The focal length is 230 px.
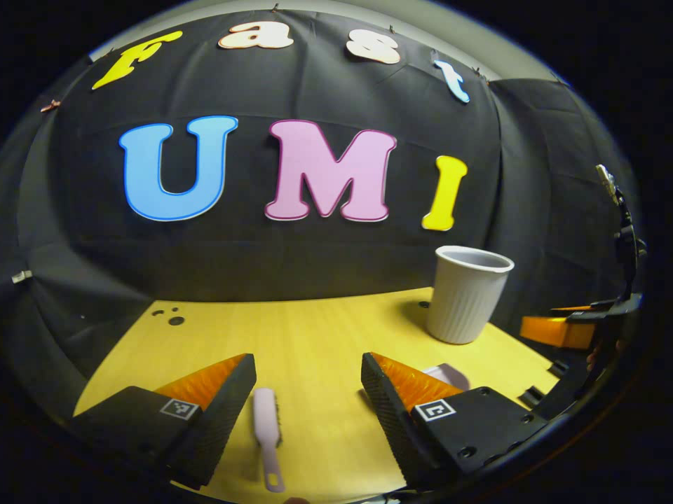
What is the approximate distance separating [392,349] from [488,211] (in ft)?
2.282

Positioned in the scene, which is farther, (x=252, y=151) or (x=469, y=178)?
(x=469, y=178)

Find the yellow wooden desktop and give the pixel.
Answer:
(306, 335)

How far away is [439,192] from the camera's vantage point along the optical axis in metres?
0.640

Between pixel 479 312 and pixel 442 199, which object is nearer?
pixel 479 312

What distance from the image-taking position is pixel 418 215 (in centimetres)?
65.5

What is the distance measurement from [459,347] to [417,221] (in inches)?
17.08

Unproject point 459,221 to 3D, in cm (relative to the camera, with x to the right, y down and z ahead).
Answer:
(44.3, -12.3, 71.1)

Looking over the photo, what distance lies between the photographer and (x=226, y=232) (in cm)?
51.3

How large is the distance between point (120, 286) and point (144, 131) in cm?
53.5

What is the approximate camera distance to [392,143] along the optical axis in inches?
21.06

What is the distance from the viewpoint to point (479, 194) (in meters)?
0.688

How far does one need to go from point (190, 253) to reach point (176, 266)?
0.067 meters

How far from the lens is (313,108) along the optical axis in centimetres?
44.0

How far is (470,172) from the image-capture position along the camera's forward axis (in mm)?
640

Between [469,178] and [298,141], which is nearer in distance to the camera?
[298,141]

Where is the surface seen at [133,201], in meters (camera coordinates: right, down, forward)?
(-0.509, -0.156, 0.383)

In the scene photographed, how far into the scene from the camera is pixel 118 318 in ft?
1.364
